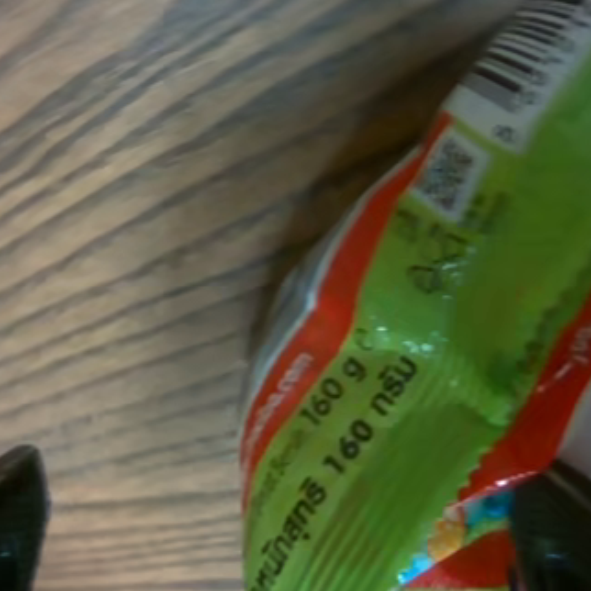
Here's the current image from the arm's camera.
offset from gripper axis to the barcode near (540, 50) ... 4.0 centimetres to the right, then 6.3 centimetres up
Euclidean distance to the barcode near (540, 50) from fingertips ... 7.8 centimetres
